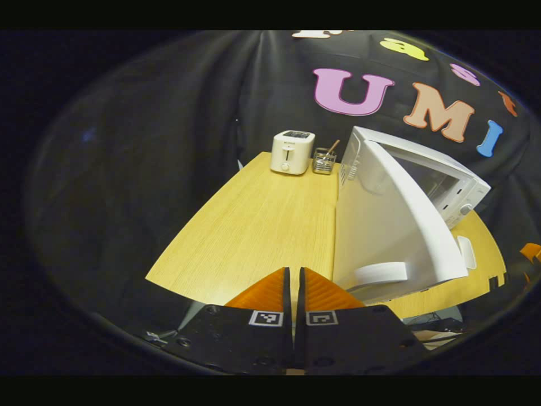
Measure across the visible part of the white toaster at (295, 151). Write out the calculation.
Real span: about 12.5 cm
Edge pixels: (272, 148), (310, 154)
Apparent span = sqrt((310 - 272)^2 + (154 - 148)^2) = 38 px
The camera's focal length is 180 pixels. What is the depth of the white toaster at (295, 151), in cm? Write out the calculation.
Depth = focal length * real span / apparent span = 180 * 12.5 / 38 = 59.2 cm
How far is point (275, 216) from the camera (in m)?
0.428
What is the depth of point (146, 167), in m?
0.332
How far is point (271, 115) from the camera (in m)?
0.671
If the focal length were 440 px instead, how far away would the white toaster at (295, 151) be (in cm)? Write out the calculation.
Depth = focal length * real span / apparent span = 440 * 12.5 / 38 = 144.7 cm
